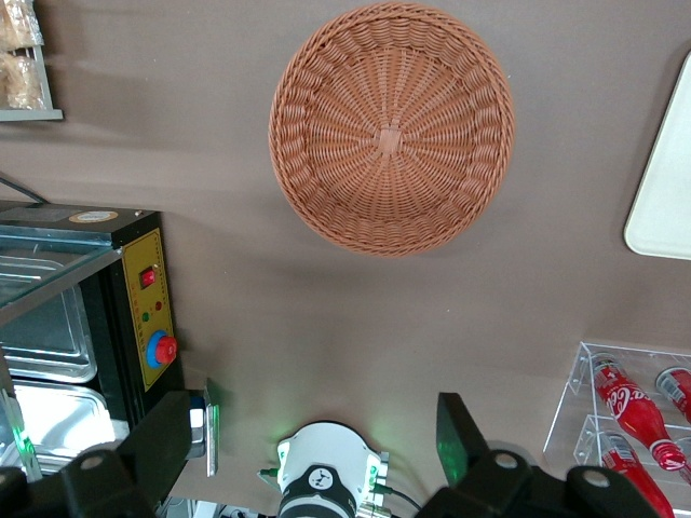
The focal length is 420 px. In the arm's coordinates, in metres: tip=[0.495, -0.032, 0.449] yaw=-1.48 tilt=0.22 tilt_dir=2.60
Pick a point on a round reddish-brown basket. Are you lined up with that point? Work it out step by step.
Round reddish-brown basket: at (392, 123)
Going straight down, the gripper lands at: (379, 195)
Error right in the picture ≈ 0.014 m
Error up in the picture ≈ 0.093 m
Picture right, in the arm's axes = (cos(yaw), sin(yaw)) = (cos(-1.48), sin(-1.48)) = (0.091, -0.996)
Picture up, in the arm's axes = (-sin(yaw), cos(yaw)) = (0.996, 0.091)
Move = error right × picture right + error up × picture up = 0.014 × (0.091, -0.996) + 0.093 × (0.996, 0.091) = (0.094, -0.005) m
Goal = tip + move = (0.495, -0.032) + (0.094, -0.005) = (0.589, -0.037) m
Length of the move = √(0.094² + (-0.005)²) = 0.094 m
Lined up (within 0.02 m)? 0.094 ≥ 0.02, so no
